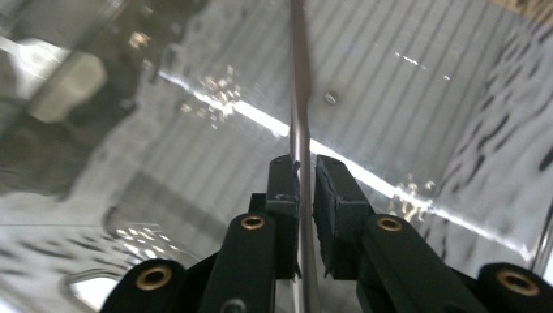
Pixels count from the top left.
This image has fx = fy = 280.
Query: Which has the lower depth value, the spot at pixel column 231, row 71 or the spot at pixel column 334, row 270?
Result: That's the spot at pixel column 334, row 270.
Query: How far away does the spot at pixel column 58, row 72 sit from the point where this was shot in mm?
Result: The camera is 178 millimeters from the spot at pixel column 58, row 72.
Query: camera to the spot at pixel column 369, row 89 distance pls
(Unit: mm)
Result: The depth is 166 millimeters.
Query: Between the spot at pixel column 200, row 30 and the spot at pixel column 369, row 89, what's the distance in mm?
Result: roughly 112 millimeters
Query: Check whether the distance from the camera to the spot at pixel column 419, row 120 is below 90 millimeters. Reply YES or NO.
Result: NO.
